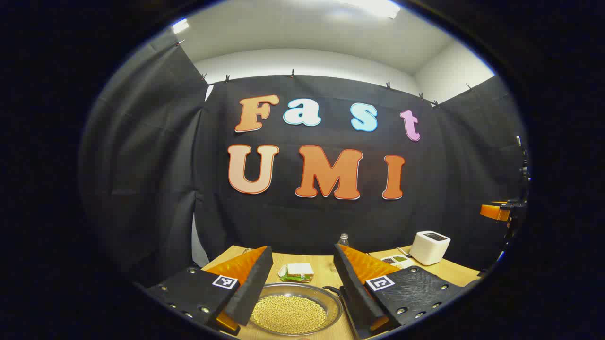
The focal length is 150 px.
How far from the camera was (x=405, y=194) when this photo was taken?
779 mm

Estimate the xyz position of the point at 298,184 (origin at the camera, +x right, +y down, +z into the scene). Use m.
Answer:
(-0.027, 0.069, 0.791)

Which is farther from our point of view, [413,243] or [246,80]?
[246,80]

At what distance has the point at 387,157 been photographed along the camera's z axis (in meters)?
0.781

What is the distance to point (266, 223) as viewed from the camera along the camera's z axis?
78.4 centimetres

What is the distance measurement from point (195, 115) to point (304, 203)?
959 mm

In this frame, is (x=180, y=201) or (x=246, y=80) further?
(x=246, y=80)

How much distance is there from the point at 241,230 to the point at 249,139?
607mm

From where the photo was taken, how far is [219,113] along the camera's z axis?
801mm

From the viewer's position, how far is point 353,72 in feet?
2.774

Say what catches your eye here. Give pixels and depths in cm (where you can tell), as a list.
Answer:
- dark handle (332, 289)
- wooden table (321, 274): 50.9 cm
- steel pot (295, 309)
- clear bottle (344, 239)
- sandwich (297, 272): 47.4 cm
- white appliance (429, 246)

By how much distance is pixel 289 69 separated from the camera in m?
0.850

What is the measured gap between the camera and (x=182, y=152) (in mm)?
687

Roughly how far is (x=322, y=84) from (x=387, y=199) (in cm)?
90.3

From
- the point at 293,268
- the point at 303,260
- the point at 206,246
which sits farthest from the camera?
the point at 206,246

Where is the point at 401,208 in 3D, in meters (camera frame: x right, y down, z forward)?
(0.607, 0.256, 0.775)

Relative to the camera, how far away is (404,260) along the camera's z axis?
19.37 inches

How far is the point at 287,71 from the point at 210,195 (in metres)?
1.091
